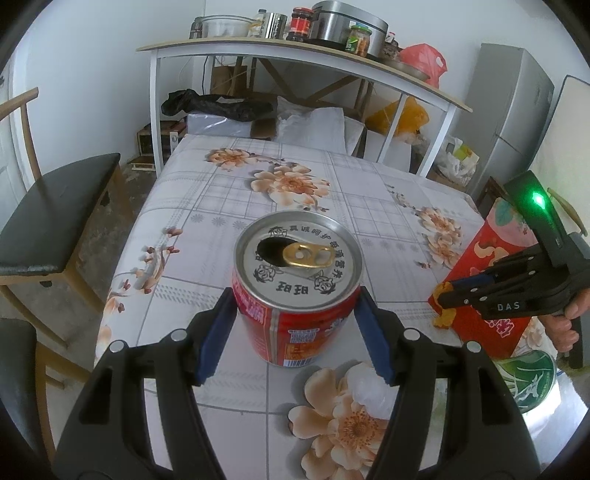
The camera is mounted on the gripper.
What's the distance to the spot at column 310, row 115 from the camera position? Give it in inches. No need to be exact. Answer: It's 43 inches away.
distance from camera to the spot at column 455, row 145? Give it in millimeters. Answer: 1536 millimeters or so.
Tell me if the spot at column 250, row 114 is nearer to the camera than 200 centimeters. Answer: yes
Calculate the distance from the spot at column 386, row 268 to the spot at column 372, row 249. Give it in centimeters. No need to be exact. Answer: Just about 3 centimeters.
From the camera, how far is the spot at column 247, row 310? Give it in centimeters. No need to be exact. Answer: Maybe 10 centimeters.
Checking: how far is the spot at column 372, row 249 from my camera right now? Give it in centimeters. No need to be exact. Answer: About 26 centimeters from the camera.
